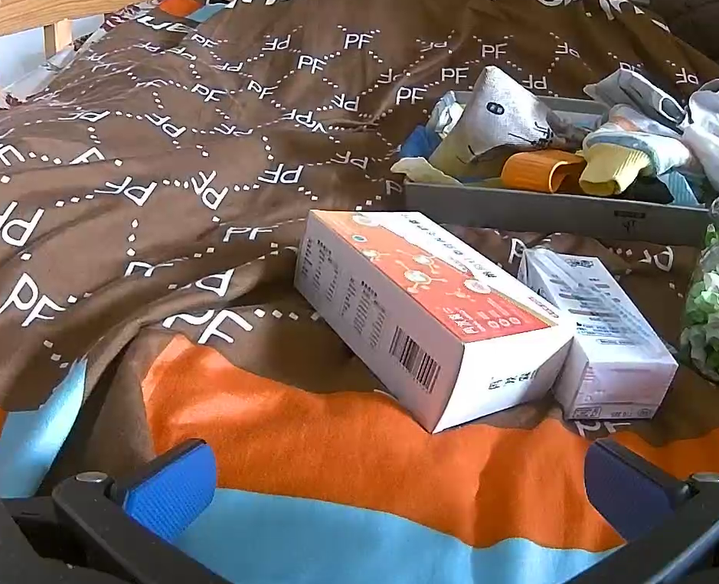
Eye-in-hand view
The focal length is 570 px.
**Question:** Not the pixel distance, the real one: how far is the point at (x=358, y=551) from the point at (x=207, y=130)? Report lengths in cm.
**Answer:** roughly 41 cm

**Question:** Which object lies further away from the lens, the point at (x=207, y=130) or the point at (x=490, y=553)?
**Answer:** the point at (x=207, y=130)

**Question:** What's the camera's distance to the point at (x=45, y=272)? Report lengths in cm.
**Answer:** roughly 25 cm

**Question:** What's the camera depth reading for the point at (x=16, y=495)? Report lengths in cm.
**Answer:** roughly 16 cm

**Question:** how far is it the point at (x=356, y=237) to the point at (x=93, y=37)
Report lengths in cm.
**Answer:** roughly 65 cm

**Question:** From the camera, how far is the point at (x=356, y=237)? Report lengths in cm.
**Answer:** roughly 27 cm

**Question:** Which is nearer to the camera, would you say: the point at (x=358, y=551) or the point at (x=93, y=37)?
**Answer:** the point at (x=358, y=551)

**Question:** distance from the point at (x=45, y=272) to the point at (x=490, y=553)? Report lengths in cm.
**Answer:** roughly 24 cm

